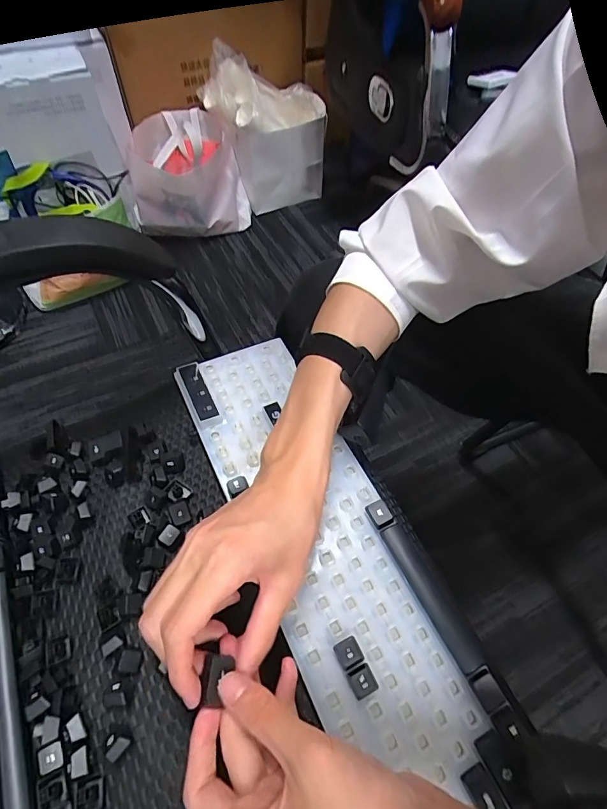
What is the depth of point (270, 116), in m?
1.192
